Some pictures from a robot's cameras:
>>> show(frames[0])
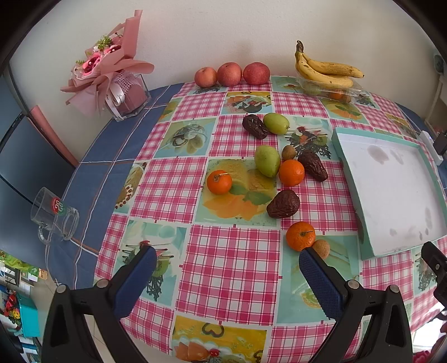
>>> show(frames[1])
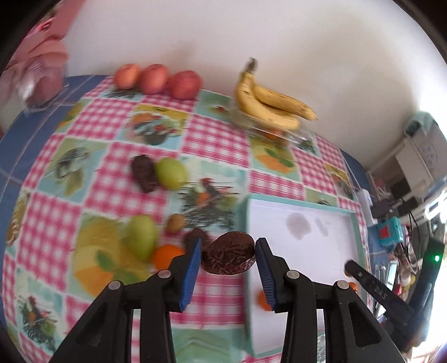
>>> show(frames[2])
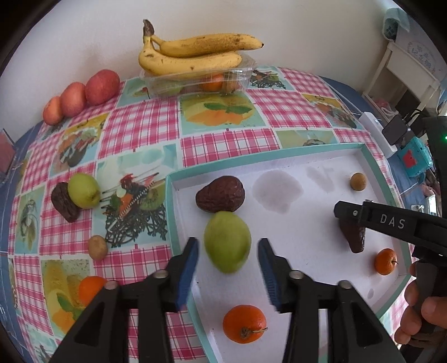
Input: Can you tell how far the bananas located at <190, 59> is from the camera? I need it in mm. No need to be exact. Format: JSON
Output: {"answer_mm": 191}
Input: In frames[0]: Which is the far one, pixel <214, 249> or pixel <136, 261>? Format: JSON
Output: {"answer": "pixel <214, 249>"}
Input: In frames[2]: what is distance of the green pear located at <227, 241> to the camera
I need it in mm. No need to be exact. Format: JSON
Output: {"answer_mm": 122}
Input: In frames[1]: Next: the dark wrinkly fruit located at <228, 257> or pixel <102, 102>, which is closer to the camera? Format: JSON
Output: {"answer": "dark wrinkly fruit located at <228, 257>"}
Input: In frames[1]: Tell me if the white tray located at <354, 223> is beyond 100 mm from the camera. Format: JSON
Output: {"answer": true}
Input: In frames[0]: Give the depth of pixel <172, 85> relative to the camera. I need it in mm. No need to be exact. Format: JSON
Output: {"answer_mm": 509}
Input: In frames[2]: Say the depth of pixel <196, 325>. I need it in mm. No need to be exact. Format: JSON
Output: {"answer_mm": 100}
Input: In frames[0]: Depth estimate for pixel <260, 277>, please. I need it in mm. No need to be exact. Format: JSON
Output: {"answer_mm": 183}
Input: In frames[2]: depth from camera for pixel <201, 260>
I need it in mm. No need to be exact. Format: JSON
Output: {"answer_mm": 146}
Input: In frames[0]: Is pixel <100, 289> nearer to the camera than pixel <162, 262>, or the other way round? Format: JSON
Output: {"answer": "pixel <100, 289>"}
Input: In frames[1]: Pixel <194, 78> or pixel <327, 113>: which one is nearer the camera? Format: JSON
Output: {"answer": "pixel <194, 78>"}
